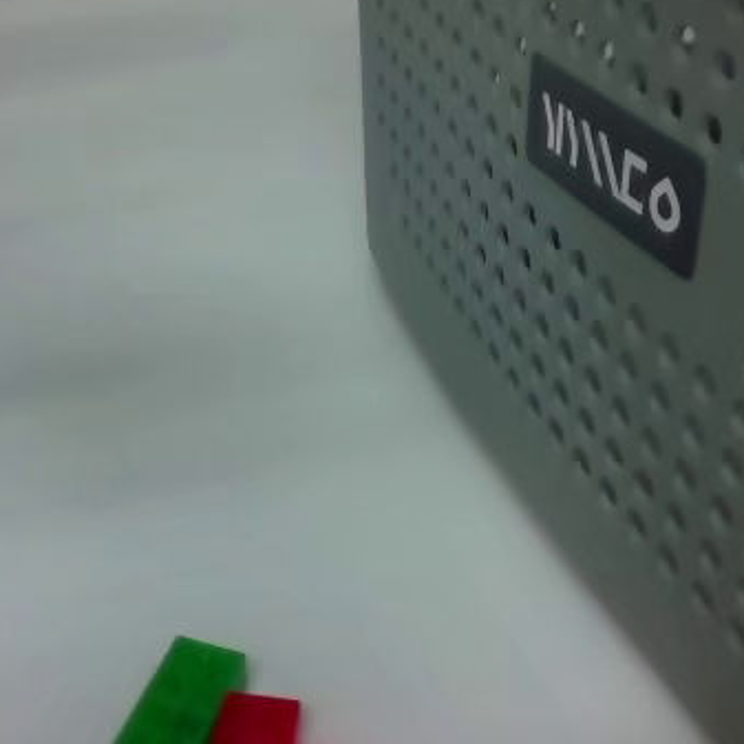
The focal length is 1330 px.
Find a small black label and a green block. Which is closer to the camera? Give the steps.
Small black label: at (636, 177), depth: about 22.6 cm
Green block: at (166, 736), depth: about 26.4 cm
Depths: 22.6 < 26.4
Answer: small black label
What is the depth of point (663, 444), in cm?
24.5
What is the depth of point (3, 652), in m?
0.30
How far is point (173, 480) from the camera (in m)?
0.34
